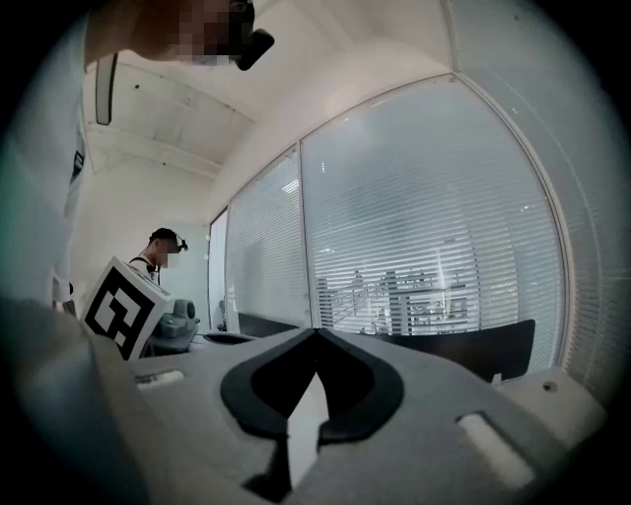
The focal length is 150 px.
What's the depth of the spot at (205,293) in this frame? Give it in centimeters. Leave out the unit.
197.8
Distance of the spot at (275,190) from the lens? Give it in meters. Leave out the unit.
1.059
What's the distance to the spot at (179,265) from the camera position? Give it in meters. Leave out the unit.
1.803
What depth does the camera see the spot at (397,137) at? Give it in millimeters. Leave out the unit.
556
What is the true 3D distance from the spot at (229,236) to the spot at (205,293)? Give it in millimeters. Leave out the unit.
1232
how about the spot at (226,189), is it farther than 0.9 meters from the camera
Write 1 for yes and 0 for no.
1
